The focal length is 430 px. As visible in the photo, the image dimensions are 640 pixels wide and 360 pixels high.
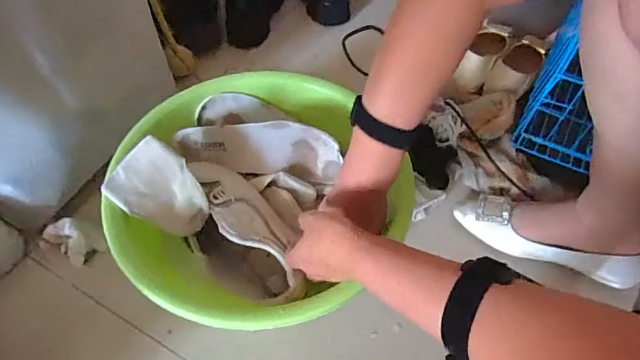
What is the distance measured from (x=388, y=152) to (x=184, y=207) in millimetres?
254

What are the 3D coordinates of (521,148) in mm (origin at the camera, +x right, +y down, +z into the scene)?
(321, -49, 676)

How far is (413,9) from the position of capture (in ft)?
1.10

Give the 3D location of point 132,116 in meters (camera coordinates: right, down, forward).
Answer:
(-0.283, -0.095, 0.661)

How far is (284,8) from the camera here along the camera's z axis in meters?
0.97

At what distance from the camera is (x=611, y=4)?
0.34 m

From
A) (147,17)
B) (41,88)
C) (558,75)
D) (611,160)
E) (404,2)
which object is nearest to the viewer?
(404,2)

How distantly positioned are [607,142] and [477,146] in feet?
0.86

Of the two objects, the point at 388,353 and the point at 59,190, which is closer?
the point at 388,353

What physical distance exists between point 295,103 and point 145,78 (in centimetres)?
24.5

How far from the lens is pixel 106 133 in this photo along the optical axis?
63.3 centimetres

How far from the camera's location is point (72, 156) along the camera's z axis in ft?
1.94

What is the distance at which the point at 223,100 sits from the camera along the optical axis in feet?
2.01

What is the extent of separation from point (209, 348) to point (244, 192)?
20.1cm

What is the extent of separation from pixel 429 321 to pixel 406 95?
19.2 cm

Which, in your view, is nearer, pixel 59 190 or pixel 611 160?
pixel 611 160

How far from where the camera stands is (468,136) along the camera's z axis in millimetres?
699

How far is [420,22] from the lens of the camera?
33.8 cm

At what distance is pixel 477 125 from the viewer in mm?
708

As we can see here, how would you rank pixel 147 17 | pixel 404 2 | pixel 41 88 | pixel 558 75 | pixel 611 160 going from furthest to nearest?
pixel 147 17, pixel 558 75, pixel 41 88, pixel 611 160, pixel 404 2

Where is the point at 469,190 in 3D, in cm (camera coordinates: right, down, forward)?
(24.2, 1.6, 68.9)

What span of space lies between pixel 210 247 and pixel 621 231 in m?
0.51

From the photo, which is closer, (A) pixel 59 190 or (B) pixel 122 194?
(B) pixel 122 194
